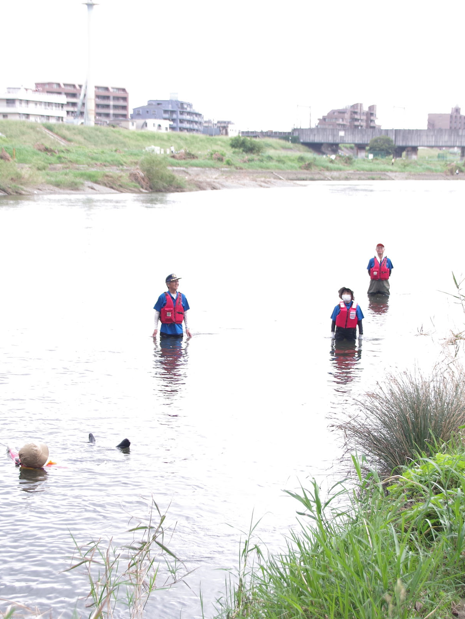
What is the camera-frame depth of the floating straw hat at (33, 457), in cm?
855.5
